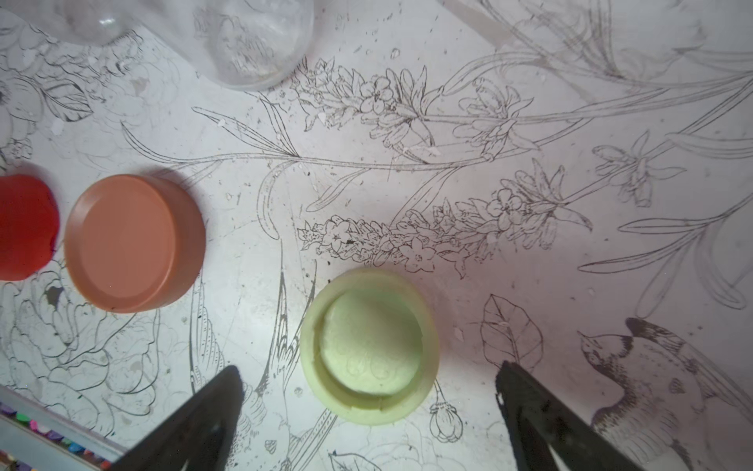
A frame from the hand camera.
In the wrist cam, what up/down offset separates the end effector's pointing axis from the brown lid @ (133, 242)? Answer: Roughly 0.9 cm up.
In the left-right direction, how far is the brown lid @ (133, 242) from the fingers? Answer: My estimate is 14.8 cm to the left.
tool tip to the light green lid @ (368, 345), distance please Answer: Estimated at 6.1 cm.
Along the direction of approach, how far does the brown lid @ (133, 242) lie ahead of the tips? Answer: Roughly 8.0 cm ahead of the tips.
